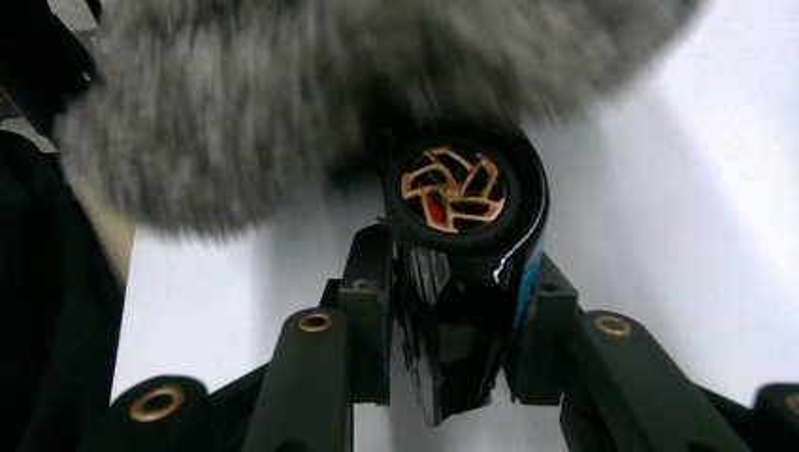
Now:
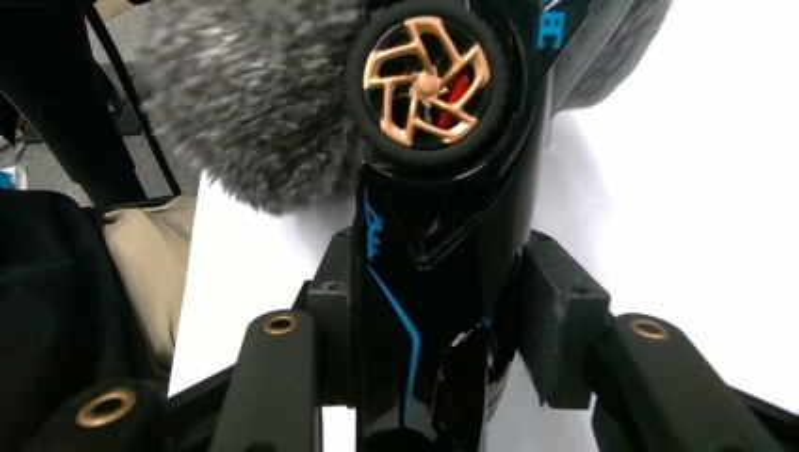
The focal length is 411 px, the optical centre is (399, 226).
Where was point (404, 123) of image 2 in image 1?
moved
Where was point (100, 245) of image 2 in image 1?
[60, 186]
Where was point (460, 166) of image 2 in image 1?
moved
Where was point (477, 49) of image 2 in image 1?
moved
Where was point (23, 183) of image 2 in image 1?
hidden
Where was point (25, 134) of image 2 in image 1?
[0, 108]
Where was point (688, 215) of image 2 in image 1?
[726, 92]
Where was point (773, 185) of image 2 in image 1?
out of view
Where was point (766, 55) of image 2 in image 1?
out of view
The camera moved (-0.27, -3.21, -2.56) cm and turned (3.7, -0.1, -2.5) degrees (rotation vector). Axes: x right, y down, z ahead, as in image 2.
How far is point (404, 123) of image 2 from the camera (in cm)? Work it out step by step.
In image 1: it moved, so can't triangulate
Depth by eye ≈ 6.5 cm
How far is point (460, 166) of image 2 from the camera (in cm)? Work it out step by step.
In image 1: it moved, so can't triangulate
Depth by eye ≈ 6.8 cm
